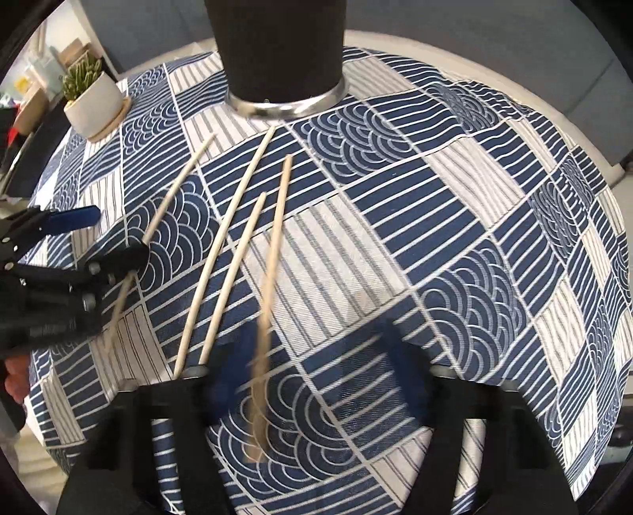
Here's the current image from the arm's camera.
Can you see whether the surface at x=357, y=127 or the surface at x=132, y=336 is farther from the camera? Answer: the surface at x=357, y=127
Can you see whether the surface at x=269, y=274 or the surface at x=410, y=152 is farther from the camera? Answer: the surface at x=410, y=152
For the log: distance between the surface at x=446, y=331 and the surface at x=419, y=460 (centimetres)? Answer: 8.1 cm
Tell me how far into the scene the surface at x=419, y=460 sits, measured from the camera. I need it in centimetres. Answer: 9.8 cm
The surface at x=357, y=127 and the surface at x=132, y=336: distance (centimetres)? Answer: 22.2 cm
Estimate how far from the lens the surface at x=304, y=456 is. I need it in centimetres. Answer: 10.3 cm
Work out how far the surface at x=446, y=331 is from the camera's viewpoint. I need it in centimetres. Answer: 12.2 cm
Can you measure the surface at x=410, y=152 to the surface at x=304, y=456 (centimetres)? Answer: 21.0 cm
